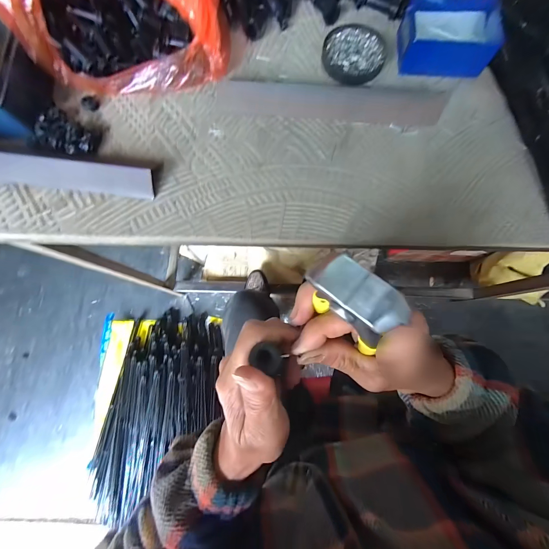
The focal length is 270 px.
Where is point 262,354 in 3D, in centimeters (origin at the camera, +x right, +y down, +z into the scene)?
(-0.7, 4.6, 15.5)

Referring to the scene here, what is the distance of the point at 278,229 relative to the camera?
325 mm

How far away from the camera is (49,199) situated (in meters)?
0.336

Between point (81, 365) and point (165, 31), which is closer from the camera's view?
point (165, 31)

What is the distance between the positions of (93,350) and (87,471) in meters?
0.430

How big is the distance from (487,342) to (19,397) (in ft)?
6.280

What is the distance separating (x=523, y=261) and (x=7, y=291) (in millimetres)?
1983

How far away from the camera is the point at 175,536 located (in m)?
0.206

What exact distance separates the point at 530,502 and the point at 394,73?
478mm

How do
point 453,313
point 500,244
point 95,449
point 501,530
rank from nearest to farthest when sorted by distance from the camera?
point 501,530, point 500,244, point 95,449, point 453,313

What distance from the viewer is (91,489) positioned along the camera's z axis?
3.213ft

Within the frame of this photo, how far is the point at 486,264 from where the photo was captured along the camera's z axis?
99.0 centimetres

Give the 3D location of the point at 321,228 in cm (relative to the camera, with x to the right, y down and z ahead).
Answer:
(5.6, -5.5, 32.6)

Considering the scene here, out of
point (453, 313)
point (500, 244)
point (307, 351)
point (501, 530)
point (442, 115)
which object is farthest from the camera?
point (453, 313)

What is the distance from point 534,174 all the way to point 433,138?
131mm

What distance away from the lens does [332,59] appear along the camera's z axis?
0.376 m

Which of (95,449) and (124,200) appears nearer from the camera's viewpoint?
(124,200)

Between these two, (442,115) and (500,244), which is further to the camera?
(442,115)

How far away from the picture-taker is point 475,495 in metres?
0.210

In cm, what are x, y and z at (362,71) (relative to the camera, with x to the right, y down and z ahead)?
(12.1, -28.0, 37.3)

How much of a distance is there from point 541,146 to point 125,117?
534mm

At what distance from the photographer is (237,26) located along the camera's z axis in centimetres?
38.9

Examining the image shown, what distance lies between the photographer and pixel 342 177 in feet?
1.123
